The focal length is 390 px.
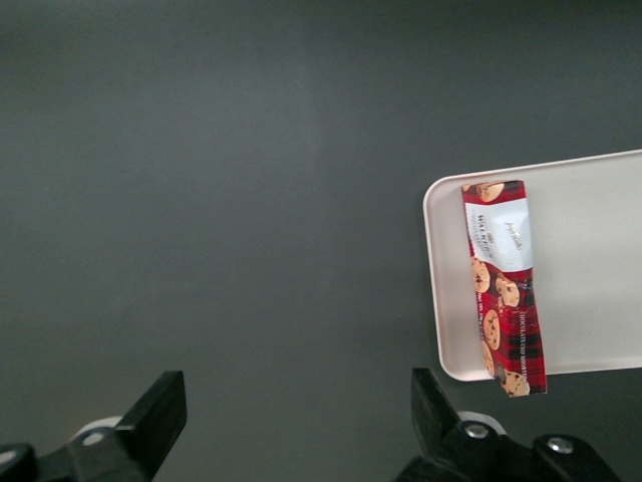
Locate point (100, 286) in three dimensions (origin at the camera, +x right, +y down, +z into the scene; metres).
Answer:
(-0.316, 0.057, 0.548)

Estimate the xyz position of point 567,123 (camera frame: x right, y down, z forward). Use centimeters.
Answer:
(28.5, -14.4, 45.3)

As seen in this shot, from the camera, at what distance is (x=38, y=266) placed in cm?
55.4

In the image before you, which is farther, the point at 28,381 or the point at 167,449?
the point at 28,381

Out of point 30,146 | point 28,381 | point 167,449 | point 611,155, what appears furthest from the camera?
point 28,381

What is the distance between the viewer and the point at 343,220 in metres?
0.50

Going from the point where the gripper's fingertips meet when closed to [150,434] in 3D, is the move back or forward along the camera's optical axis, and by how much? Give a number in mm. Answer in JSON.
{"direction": "back", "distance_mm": 44}

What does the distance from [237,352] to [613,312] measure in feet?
1.59

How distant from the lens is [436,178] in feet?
1.57

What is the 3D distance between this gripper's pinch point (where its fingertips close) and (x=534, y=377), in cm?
35.8

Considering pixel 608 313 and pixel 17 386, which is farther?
pixel 17 386

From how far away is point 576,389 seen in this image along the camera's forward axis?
493 mm

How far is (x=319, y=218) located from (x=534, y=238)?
26.6 cm

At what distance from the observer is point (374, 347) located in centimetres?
51.5

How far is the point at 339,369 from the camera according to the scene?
524 mm

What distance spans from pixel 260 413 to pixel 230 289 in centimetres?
18.1

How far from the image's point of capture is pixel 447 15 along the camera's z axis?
451mm

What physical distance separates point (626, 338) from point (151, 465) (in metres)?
0.56

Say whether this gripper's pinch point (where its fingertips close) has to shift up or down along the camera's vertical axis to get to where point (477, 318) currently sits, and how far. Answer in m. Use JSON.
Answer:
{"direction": "down", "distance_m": 0.039}

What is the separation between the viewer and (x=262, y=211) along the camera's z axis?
1.665 ft

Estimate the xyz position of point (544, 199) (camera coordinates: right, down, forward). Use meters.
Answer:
(0.266, -0.057, 0.467)

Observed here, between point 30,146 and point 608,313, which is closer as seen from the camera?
point 608,313

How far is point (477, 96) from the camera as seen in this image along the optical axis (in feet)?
1.51

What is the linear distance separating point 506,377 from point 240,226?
0.36 metres

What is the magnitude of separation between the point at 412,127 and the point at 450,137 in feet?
0.15

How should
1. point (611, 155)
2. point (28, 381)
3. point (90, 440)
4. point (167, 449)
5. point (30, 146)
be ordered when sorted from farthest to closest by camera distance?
point (28, 381), point (30, 146), point (611, 155), point (167, 449), point (90, 440)

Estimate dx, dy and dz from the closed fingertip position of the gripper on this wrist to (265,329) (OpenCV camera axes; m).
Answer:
(-0.068, 0.061, 0.365)
